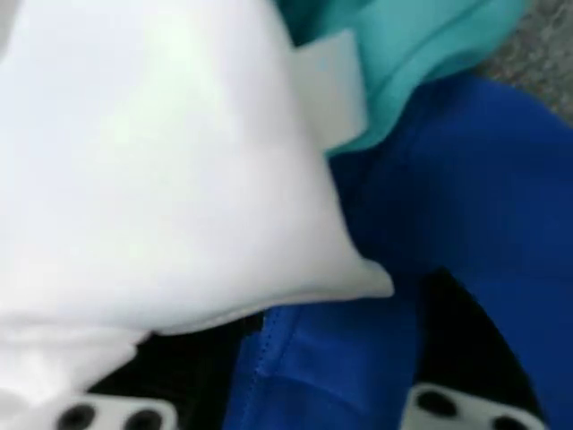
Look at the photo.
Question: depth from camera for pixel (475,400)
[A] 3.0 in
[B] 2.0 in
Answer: [A] 3.0 in

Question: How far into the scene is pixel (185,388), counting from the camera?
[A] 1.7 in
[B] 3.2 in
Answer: [B] 3.2 in

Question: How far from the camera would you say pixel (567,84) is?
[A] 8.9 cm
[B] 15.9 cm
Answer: [A] 8.9 cm

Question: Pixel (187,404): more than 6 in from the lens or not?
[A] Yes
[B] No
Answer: [B] No

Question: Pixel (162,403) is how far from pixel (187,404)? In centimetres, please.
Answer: 0.5 cm

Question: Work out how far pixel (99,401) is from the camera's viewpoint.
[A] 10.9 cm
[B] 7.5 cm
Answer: [B] 7.5 cm

